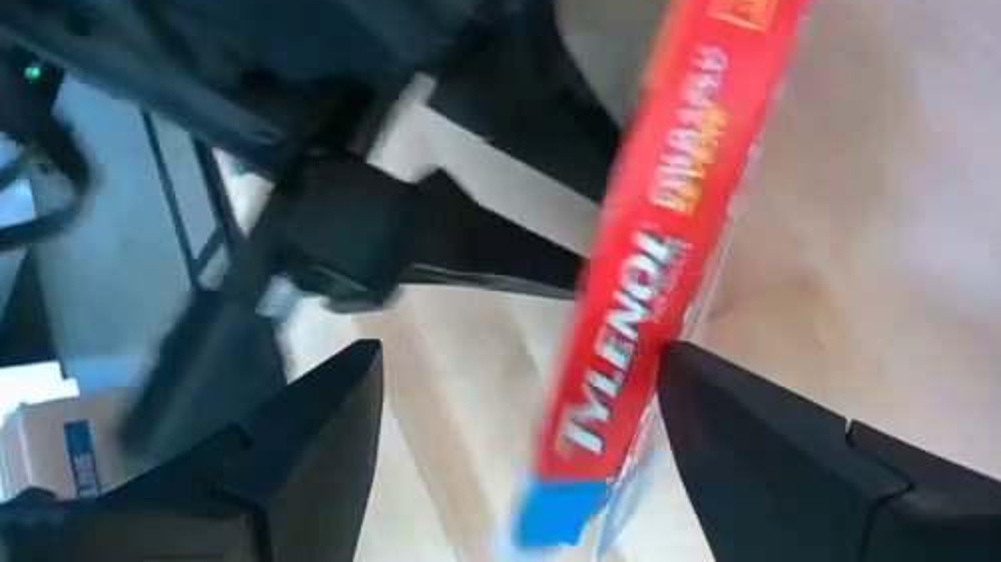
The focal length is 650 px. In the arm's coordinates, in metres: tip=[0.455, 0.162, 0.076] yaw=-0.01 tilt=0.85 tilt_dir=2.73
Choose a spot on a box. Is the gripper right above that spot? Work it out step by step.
Box: pixel (678, 250)
Where the gripper would land: (745, 328)
Offset right in the image ≈ 0.019 m, after correcting for the viewing angle (in raw pixels, the point is left of the landing spot)
Offset up in the image ≈ 0.022 m
Image right, in the arm's axes = (cos(yaw), sin(yaw)) = (cos(-0.01), sin(-0.01)) = (1.000, -0.010)
Image up, in the arm's axes = (-sin(yaw), cos(yaw)) = (0.010, 1.000)
Move = offset right × image right + offset up × image up = 0.019 × (1.000, -0.010) + 0.022 × (0.010, 1.000) = (0.019, 0.022) m
New position = tip + move = (0.455, 0.162) + (0.019, 0.022) = (0.474, 0.184) m
Length of the move = √(0.019² + 0.022²) = 0.029 m
Lined up (within 0.02 m)? 0.029 ≥ 0.02, so no
